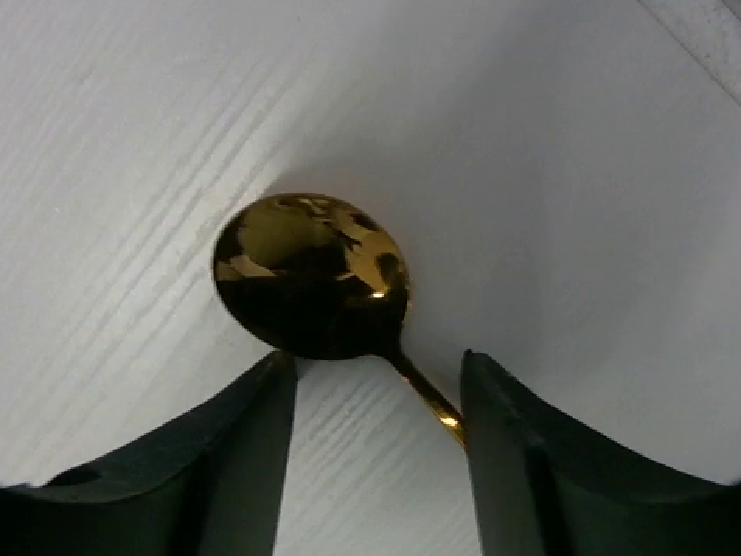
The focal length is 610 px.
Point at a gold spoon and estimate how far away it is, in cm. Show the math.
Position in the image: (316, 274)
Opposite edges: (330, 360), (392, 238)
Span in the image = sqrt((392 - 330)^2 + (360 - 238)^2) = 137 px
Actual span ≈ 3.2 cm
Depth = focal length * actual span / span in the image = 610 * 3.2 / 137 = 14.2 cm
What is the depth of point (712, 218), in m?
0.140
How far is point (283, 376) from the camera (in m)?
0.132
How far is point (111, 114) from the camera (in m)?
0.134
